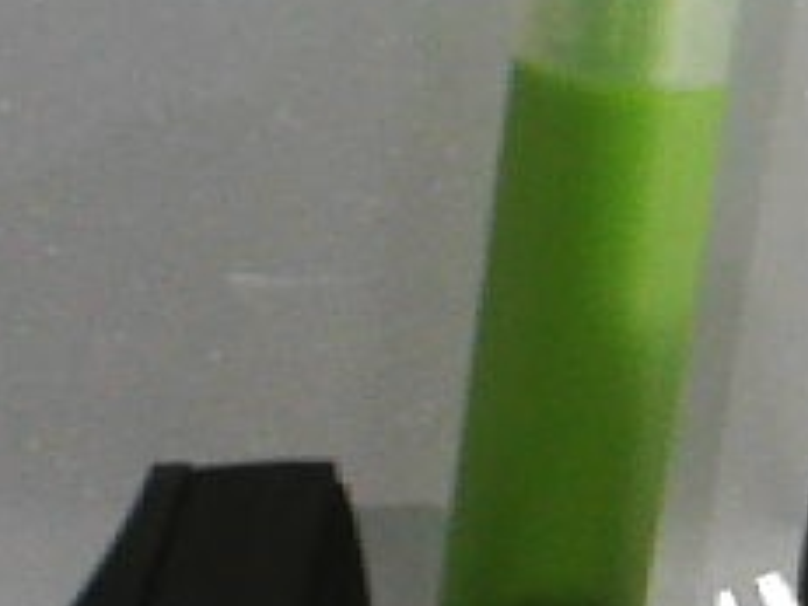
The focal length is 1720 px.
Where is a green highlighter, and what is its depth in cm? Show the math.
Pixel: (603, 208)
Edges: (487, 265), (698, 293)
Size in pixels = √((698 − 487)² + (293 − 265)²) = 213 px
True size ≈ 1.5 cm
Depth = focal length × true size / size in pixels = 1720 × 1.5 / 213 = 12.1 cm
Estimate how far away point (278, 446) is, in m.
0.13
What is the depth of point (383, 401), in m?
0.13
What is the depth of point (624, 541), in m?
0.12
